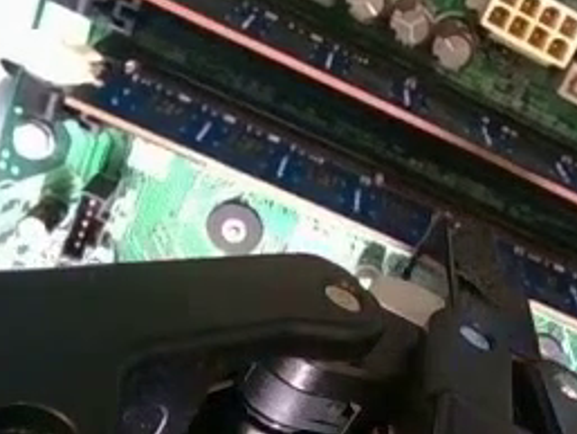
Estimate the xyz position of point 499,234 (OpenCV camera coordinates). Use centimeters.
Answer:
(4.3, 0.3, 17.7)

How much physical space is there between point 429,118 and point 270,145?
3.1 centimetres

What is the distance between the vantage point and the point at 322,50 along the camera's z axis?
0.531 ft

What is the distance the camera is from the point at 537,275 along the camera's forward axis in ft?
0.551

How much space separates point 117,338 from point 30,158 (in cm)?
11.8

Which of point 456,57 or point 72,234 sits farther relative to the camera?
point 72,234

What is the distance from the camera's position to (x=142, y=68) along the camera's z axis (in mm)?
173

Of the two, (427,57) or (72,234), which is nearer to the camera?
(427,57)

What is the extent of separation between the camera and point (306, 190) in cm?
16.4

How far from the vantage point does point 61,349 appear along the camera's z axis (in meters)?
0.081

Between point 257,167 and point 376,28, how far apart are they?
35mm

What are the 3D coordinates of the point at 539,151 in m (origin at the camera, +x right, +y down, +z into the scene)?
(0.047, -0.012, 0.165)

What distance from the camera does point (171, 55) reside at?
0.571 ft

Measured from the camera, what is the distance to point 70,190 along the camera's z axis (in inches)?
7.78

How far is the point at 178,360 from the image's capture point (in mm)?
90

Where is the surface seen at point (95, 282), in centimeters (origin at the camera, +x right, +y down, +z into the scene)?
(-1.9, 0.7, 9.3)

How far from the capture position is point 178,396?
9.4cm

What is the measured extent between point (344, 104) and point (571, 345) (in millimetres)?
78

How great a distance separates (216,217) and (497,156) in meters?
0.069

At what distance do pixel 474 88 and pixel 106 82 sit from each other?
7.0 cm
